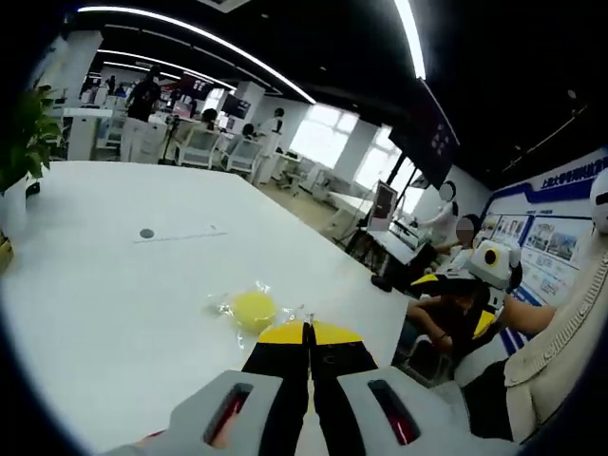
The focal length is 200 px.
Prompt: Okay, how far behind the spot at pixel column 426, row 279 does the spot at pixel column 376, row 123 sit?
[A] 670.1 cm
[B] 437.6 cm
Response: [B]

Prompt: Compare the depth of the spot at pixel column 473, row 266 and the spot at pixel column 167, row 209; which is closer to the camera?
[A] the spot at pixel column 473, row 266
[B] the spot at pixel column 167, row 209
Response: [A]

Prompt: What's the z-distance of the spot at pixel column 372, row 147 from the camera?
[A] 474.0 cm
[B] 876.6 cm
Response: [A]

